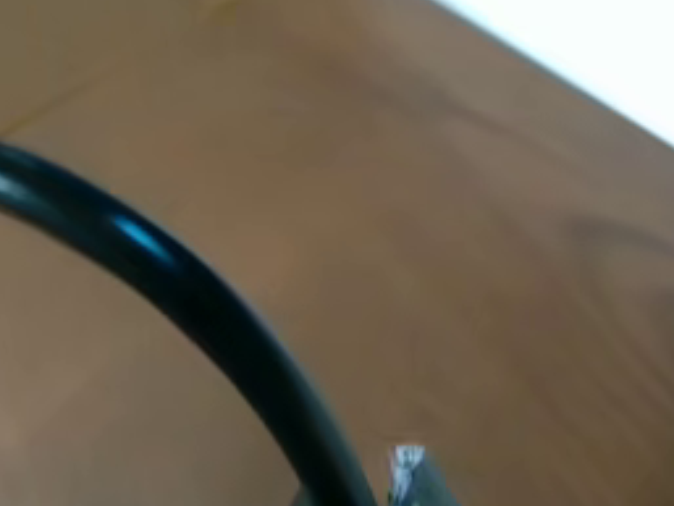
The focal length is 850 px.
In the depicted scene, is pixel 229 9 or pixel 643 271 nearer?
pixel 643 271

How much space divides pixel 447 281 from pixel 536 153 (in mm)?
136

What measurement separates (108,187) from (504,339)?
0.423m

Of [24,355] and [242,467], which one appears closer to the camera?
[242,467]

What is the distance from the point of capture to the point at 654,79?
1.969ft

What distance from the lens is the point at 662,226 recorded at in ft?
1.931

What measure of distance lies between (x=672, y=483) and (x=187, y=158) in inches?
20.03

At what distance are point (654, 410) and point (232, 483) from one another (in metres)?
0.273

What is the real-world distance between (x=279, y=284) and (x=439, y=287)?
129 mm

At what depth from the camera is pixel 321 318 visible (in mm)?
632

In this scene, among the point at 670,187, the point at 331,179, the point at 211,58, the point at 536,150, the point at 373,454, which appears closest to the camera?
the point at 373,454

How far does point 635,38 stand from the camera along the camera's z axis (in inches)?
23.20

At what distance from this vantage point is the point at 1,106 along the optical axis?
0.889m

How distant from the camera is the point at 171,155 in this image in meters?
0.809

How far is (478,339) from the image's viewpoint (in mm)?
579

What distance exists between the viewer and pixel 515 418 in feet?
1.754

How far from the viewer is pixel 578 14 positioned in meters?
0.636

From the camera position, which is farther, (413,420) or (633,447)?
(413,420)

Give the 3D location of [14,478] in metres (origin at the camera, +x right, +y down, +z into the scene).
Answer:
(-0.235, 0.165, 0.628)

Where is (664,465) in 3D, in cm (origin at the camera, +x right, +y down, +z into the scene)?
(18.9, 12.2, 48.7)

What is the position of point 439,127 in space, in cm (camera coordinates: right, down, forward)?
(8.7, -10.7, 72.1)

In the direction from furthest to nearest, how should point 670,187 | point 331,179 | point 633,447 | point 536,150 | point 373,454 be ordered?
point 331,179, point 536,150, point 670,187, point 373,454, point 633,447

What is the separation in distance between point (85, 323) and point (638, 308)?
0.432 m
